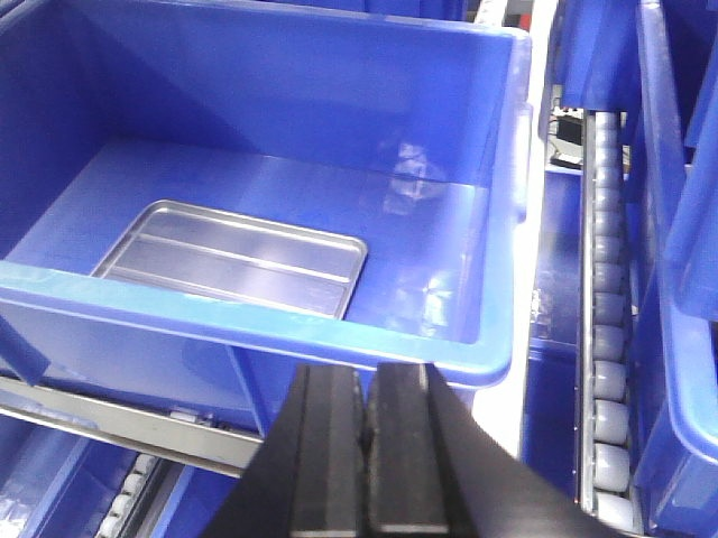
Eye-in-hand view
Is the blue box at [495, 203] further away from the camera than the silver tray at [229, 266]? No.
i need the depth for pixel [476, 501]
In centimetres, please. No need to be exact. Approximately 7 cm.
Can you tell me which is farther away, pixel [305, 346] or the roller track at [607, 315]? The roller track at [607, 315].
